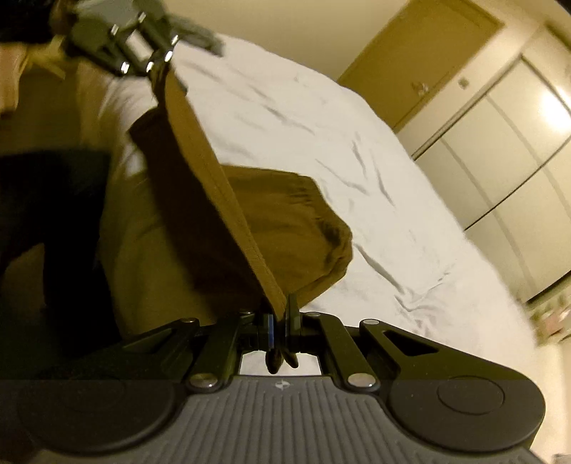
depth of pixel <223, 360>:
2.6 inches
pixel <403, 52> distance from lens:
72.0 inches
camera depth of pixel <237, 54>:
29.6 inches
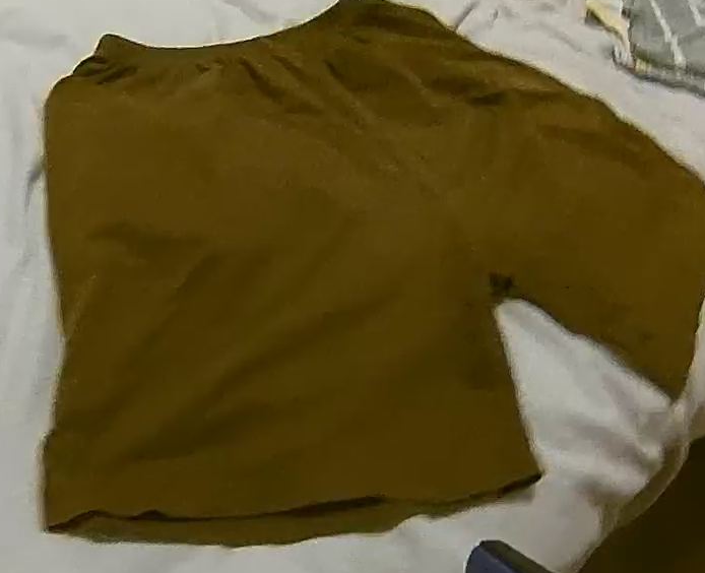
depth of pixel <187, 129>:
20.5 inches
pixel <619, 108> distance from lens:
28.1 inches
camera depth of pixel <354, 79>:
24.6 inches
